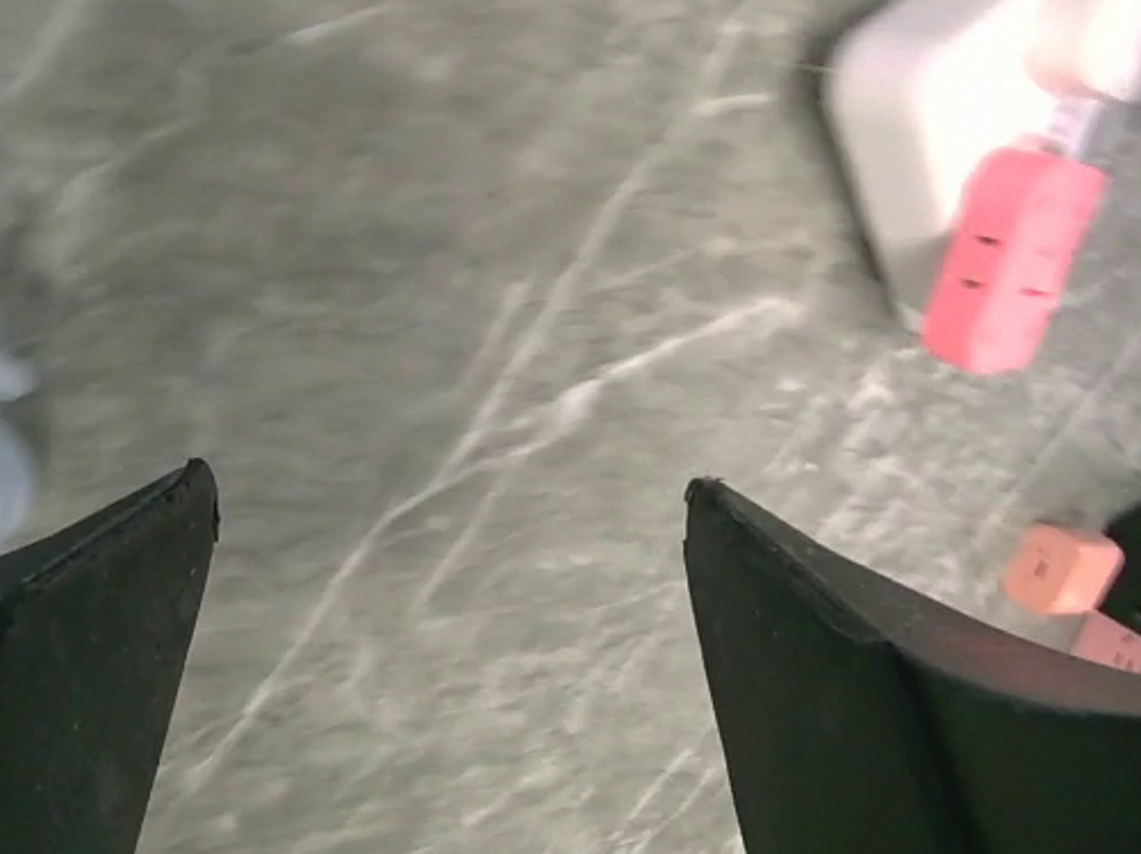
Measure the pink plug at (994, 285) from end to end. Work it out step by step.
Actual size: about 6.5 cm
Endpoints: (961, 368), (1049, 151)
Apparent size = sqrt((1049 - 961)^2 + (368 - 151)^2) = 234 px
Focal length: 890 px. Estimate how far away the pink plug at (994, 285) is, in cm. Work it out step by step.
Depth = focal length * actual size / apparent size = 890 * 6.5 / 234 = 24.7 cm
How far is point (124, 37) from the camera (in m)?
0.18
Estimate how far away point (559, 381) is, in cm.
27.1
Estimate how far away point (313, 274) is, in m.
0.22
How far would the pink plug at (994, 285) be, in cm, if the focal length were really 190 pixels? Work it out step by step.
Depth = focal length * actual size / apparent size = 190 * 6.5 / 234 = 5.3 cm
